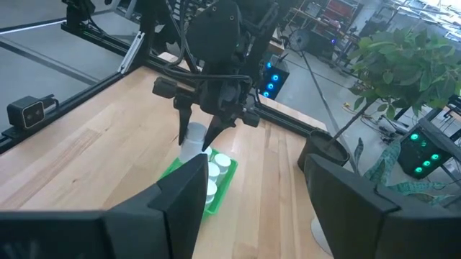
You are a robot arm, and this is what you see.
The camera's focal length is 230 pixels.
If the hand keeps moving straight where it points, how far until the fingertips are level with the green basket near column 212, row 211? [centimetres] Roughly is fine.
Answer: 23 cm
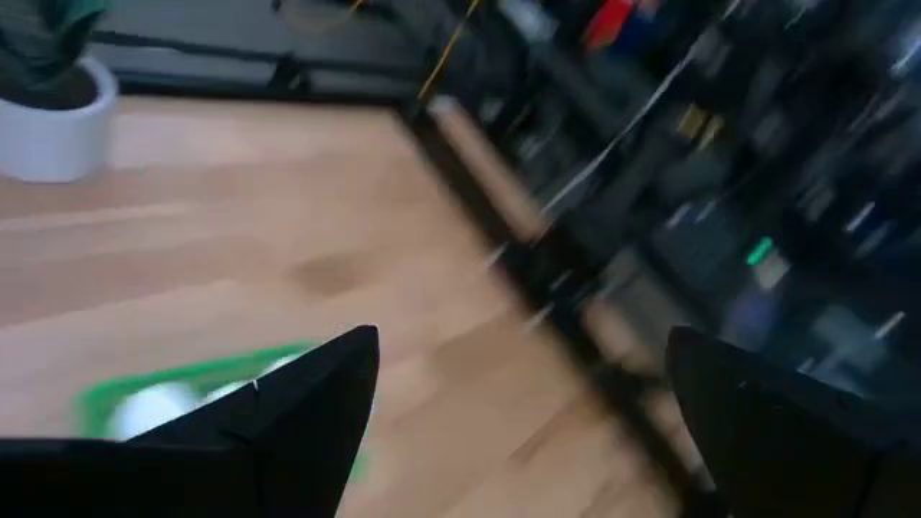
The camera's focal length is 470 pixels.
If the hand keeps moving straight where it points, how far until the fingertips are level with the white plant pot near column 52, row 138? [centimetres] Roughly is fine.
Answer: 27 cm
